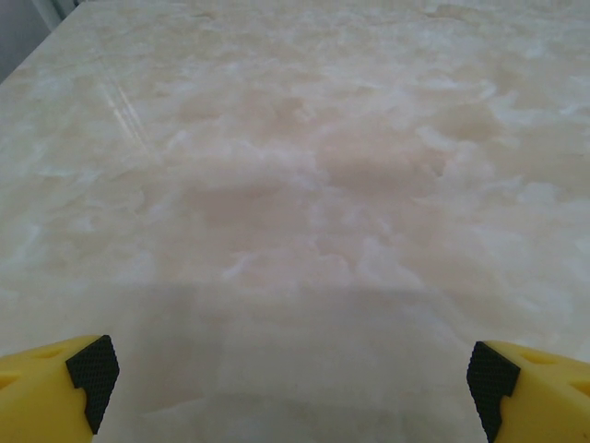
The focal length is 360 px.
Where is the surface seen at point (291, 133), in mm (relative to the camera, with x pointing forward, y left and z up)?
(225, -2, 56)

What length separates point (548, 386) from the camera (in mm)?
67

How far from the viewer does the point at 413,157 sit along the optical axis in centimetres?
20.3

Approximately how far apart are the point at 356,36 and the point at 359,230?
191 millimetres

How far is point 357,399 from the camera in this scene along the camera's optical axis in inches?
5.21

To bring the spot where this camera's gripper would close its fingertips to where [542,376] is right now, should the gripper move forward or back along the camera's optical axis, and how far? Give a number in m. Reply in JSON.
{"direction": "back", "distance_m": 0.023}

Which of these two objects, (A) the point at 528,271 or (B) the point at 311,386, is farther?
(A) the point at 528,271

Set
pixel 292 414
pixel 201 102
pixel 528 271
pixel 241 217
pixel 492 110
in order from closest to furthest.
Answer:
pixel 292 414 < pixel 528 271 < pixel 241 217 < pixel 492 110 < pixel 201 102

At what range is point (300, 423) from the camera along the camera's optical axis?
12.9 centimetres

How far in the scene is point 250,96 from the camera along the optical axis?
25.3 centimetres

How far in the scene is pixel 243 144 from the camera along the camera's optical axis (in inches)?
8.76

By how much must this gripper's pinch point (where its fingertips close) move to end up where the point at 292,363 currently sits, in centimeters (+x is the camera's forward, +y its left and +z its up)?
(4.8, -0.1, -2.0)

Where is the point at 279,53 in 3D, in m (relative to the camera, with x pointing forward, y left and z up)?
(0.284, 0.007, 0.134)

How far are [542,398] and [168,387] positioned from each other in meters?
0.123

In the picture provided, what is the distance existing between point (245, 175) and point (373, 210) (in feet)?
0.243

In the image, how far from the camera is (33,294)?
0.171m

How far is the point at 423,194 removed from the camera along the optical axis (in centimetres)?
18.7

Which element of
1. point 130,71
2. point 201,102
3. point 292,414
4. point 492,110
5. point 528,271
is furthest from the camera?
point 130,71

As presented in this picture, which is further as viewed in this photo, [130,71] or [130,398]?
[130,71]

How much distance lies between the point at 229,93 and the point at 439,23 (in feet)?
0.594

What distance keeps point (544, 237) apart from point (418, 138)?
0.084 meters

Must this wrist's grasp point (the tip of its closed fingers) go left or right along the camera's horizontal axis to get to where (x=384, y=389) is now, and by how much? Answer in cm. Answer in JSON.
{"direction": "right", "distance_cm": 3.5}

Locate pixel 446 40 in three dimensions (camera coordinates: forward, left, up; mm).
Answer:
(275, -121, 141)

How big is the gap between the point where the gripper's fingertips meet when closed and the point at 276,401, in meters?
0.052

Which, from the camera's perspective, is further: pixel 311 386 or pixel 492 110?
pixel 492 110

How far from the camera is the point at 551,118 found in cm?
21.3

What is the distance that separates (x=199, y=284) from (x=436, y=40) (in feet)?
0.832
